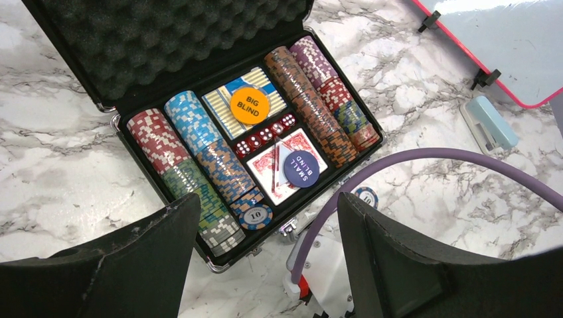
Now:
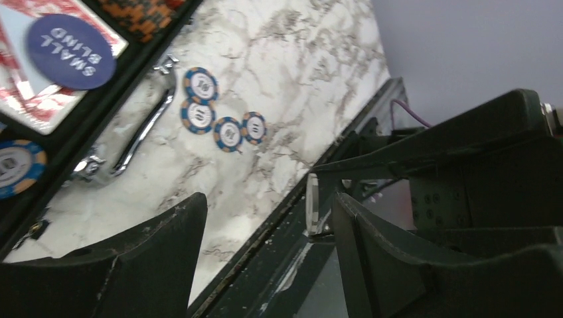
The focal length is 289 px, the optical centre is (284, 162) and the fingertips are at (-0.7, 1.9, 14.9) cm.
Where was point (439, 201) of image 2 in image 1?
out of view
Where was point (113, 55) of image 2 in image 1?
[319, 172]
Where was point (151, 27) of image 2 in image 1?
[343, 160]
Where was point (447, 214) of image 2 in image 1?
out of view
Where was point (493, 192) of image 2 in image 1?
out of view
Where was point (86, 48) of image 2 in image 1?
[307, 166]
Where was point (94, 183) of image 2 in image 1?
[285, 240]
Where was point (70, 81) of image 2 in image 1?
[295, 182]
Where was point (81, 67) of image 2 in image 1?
[302, 175]
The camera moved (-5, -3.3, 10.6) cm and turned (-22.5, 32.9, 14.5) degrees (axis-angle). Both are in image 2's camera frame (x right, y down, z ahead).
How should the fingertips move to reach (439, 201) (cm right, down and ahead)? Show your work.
Same point in image 1: out of view, so can't triangulate
Estimated depth ≈ 18.2 cm
Right of the camera = (x − centre x) × depth ÷ focal length = (439 − 284) × 18.2 ÷ 289 = 9.8 cm
Down from the camera = (y − centre y) × depth ÷ focal length = (201 − 162) × 18.2 ÷ 289 = 2.5 cm
Offset = (right, down, depth) − fingertips = (9.8, 2.5, 18.2) − (-0.7, 1.9, 14.9) = (10.5, 0.6, 3.3) cm
Would the fingertips close on that exact spot? no
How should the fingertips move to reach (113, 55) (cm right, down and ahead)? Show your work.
Same point in image 1: (319, 172)
Lens distortion: small, but the parallax is too slight for a reliable depth
Estimated depth ≈ 20.3 cm
Right of the camera = (x − centre x) × depth ÷ focal length = (113 − 284) × 20.3 ÷ 289 = -12.0 cm
Down from the camera = (y − centre y) × depth ÷ focal length = (55 − 162) × 20.3 ÷ 289 = -7.5 cm
Offset = (right, down, depth) − fingertips = (-12.0, -7.5, 20.3) − (-0.7, 1.9, 14.9) = (-11.3, -9.4, 5.4) cm
Would the fingertips close on that exact spot? no
